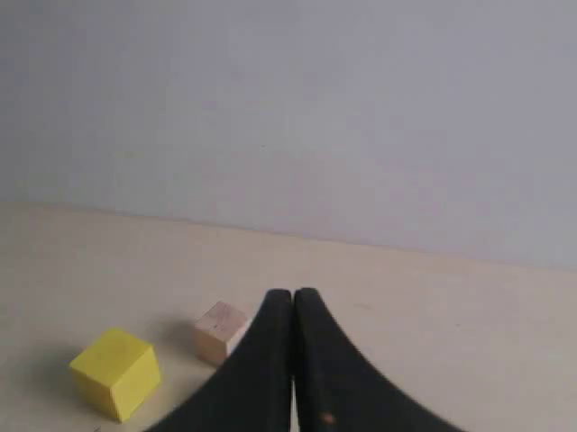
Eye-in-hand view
Left or right of the claw is the smallest tan cube at column 221, row 328? left
which way in the cam pic up or down so the jaws face the yellow cube at column 114, row 373 down
How far is the yellow cube at column 114, row 373 displaced sideways from the gripper fingers? Report lengths in mm. Use signs: + is right. -170
Depth of the smallest tan cube at column 221, row 328 from the viewer? Report lengths in mm. 513
Teleop check — nudging the hand 100 mm forward, would it still be short of the yellow cube at column 114, row 373? yep
